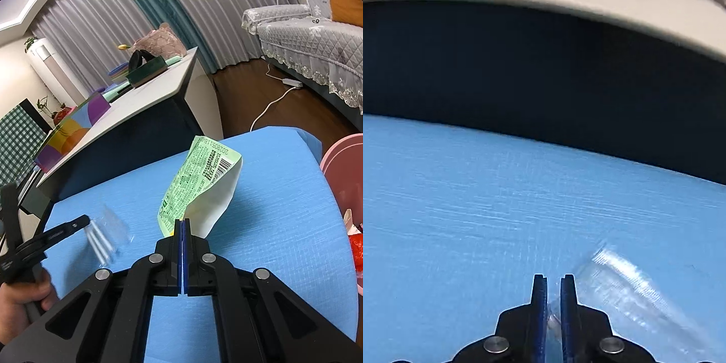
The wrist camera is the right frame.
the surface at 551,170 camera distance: 19.8 centimetres.
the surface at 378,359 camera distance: 10.7 centimetres.
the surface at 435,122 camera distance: 21.7 centimetres.
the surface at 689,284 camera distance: 15.6 centimetres.
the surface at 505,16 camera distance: 15.8 centimetres.
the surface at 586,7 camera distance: 15.2 centimetres.
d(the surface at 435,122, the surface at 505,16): 9.6 centimetres.
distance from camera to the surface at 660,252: 16.9 centimetres.
